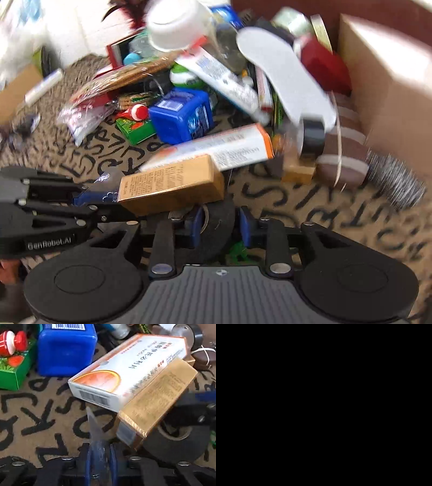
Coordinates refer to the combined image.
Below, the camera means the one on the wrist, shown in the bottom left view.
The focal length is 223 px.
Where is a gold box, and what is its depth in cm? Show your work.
Pixel: (156, 402)
Edges: (145, 387), (170, 408)
Span in the image = √((170 − 145)² + (408 − 387)²) = 33 px
Physical span ≈ 2.5 cm
Distance = focal length × physical span / span in the image = 223 × 2.5 / 33 = 16.9 cm
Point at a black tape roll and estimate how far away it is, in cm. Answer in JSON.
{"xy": [177, 439], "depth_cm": 18.9}
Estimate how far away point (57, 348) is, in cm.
20.5
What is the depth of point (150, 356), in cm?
20.7
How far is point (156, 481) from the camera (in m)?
0.079
